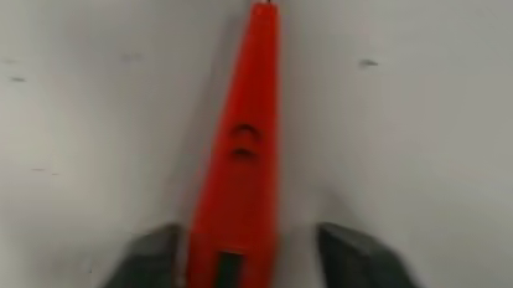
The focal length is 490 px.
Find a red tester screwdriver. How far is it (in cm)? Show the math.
Pixel: (234, 227)
Edges: (189, 231), (277, 241)
Size in the image = sqrt((277 - 189)**2 + (241 - 231)**2) = 89 px
Real size ~ 1.8 cm
Distance from the camera = focal length * real size / size in the image = 490 * 1.8 / 89 = 9.9 cm
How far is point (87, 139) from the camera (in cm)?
10.2
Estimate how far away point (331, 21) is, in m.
0.09
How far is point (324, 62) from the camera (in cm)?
9.3
